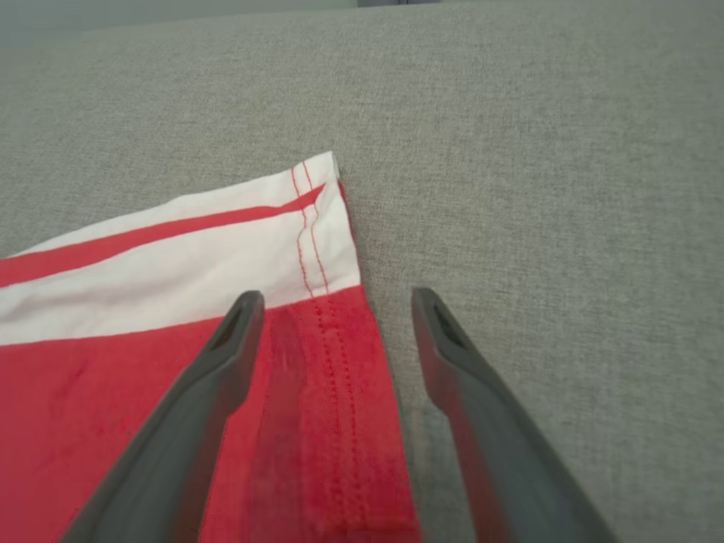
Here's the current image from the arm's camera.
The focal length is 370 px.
From where the picture was taken, point x=403, y=279 is about twelve centimetres away.
Measured in 3D, the distance from point x=128, y=423 to point x=530, y=342 is twelve centimetres.
The depth of point x=84, y=348 is twelve centimetres.
The 3D distance between point x=449, y=75 and point x=84, y=348 comes to seventeen centimetres.
